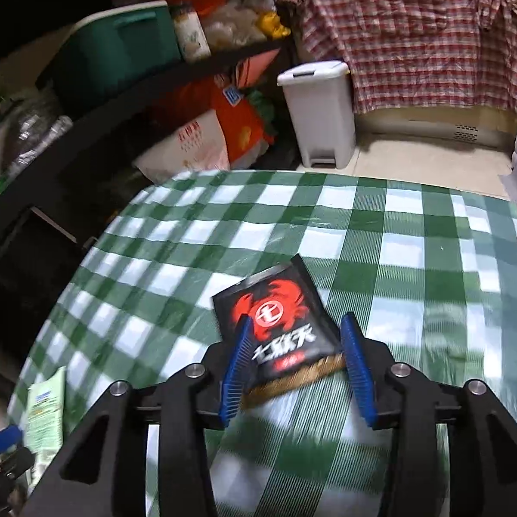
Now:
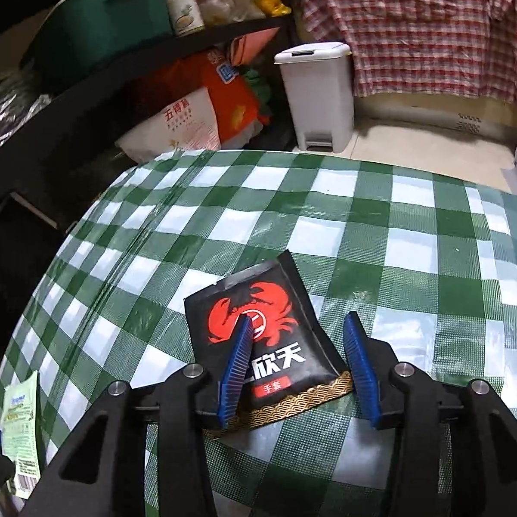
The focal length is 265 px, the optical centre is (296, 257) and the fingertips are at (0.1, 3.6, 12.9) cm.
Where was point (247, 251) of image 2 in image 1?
[264, 256]
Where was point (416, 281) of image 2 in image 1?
[407, 275]
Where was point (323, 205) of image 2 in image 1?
[327, 217]
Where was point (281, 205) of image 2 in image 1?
[292, 217]
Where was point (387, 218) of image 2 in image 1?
[382, 225]
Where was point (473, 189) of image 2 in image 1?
[458, 196]
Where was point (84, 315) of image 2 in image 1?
[115, 316]
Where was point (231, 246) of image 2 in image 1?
[250, 253]
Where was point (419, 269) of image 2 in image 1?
[409, 266]
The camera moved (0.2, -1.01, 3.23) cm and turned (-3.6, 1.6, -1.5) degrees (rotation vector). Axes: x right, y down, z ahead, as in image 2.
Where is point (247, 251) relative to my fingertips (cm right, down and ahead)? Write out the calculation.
Same point in image 1: (264, 256)
Lens distortion: small
Without the rotation = (264, 256) rotated by (3.6, -1.6, 1.5) degrees = (257, 238)
Shift in y = 238 - 251 = -13 px
Pixels from centre = 238 - 257 = -19 px
Depth = (focal length * move down - pixels from centre * move ahead) / shift = (265 * (-1.01) - (-19) * 3.23) / (-13) = (-267.65 - (-61.37)) / (-13) = -206.28 / (-13) = 15.9 cm
Right of the camera = (x - centre x) * depth / focal length = (247 - 296) * 15.9 / 265 = -2.9 cm
Down from the camera = (y - centre y) * depth / focal length = (251 - 257) * 15.9 / 265 = -0.4 cm
Offset = (right, down, depth) - fingertips = (-2.9, -0.4, 15.9) - (0.1, 3.6, 12.9) = (-3.0, -4.0, 3.0) cm
If I closed now, would that point be between the fingertips? no
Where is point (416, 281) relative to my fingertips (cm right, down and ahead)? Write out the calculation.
Same point in image 1: (407, 275)
Lens distortion: small
Without the rotation = (407, 275) rotated by (3.6, -1.6, 1.5) degrees = (398, 261)
Shift in y = 261 - 281 = -20 px
Pixels from centre = 261 - 257 = 4 px
Depth = (focal length * move down - pixels from centre * move ahead) / shift = (265 * (-1.01) - 4 * 3.23) / (-20) = (-267.65 - 12.92) / (-20) = -280.57 / (-20) = 14.0 cm
Right of the camera ~ 6.9 cm
Down from the camera ~ 1.4 cm
Offset = (right, down, depth) - fingertips = (6.9, 1.4, 14.0) - (0.1, 3.6, 12.9) = (6.8, -2.2, 1.1) cm
If I closed now, would that point be between the fingertips? no
